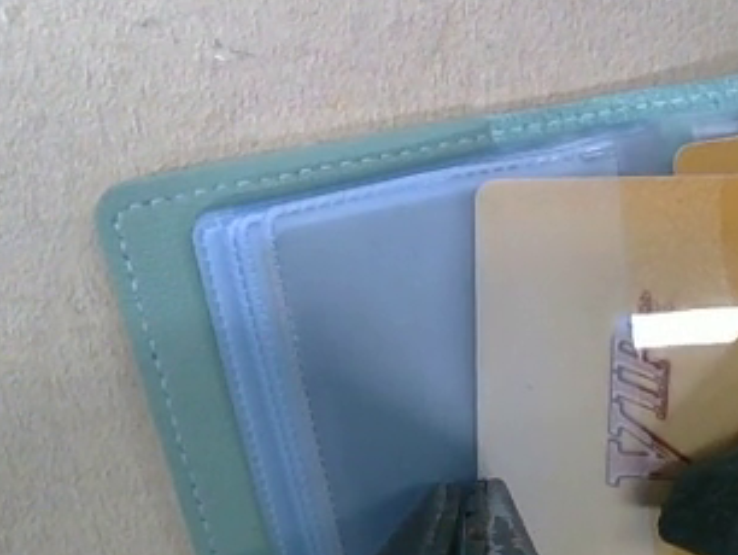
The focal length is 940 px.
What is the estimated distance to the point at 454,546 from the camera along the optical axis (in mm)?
111

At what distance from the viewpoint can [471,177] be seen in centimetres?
14.5

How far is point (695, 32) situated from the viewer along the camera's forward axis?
0.149 m

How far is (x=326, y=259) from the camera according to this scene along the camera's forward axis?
0.478 ft

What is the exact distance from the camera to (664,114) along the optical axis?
0.149 metres

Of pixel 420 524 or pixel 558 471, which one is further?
pixel 558 471

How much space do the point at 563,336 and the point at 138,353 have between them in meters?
0.065

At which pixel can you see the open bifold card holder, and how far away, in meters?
[170,336], 0.148 meters

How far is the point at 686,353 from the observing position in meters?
0.145

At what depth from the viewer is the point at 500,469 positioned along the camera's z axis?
14.9 centimetres

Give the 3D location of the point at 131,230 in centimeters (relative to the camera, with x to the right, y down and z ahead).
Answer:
(-3.4, -0.7, 14.3)

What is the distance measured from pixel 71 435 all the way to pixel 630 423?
87 millimetres

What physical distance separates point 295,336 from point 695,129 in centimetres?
7.2

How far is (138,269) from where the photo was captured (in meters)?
0.144

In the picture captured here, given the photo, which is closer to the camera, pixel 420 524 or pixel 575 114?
pixel 420 524

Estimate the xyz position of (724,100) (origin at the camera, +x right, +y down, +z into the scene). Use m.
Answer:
(0.059, -0.030, 0.150)

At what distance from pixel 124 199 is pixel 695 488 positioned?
94 millimetres

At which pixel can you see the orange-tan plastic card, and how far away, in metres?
[613, 336], 0.145 metres
